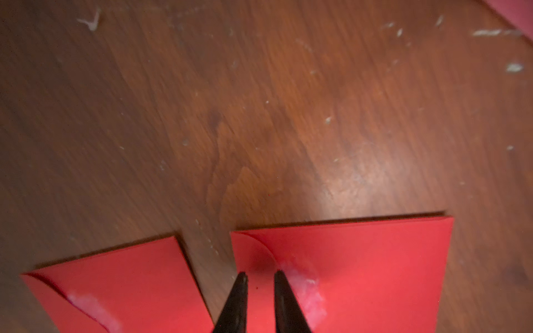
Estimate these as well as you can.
- Gripper aimed at the red envelope seen at (x=365, y=272), within 3 centimetres? Write 1 for yes and 0 for no.
- 0
